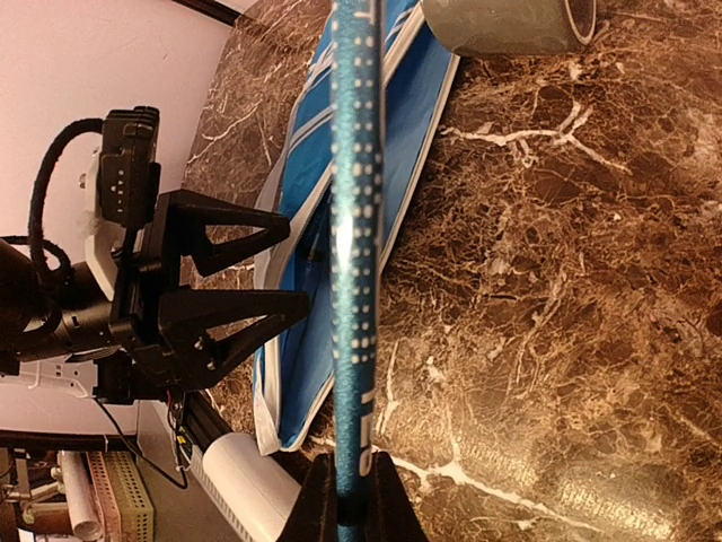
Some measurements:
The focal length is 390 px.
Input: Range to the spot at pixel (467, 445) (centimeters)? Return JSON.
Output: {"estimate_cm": 21.6}
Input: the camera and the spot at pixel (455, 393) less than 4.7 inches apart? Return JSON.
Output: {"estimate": false}
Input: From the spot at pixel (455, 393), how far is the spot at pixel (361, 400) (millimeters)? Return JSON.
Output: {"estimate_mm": 187}
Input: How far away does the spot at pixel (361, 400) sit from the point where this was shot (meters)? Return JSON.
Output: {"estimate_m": 0.063}
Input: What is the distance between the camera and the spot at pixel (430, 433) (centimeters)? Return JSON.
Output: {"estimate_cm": 23.7}
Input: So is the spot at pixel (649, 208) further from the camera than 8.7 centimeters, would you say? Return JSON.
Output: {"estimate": true}
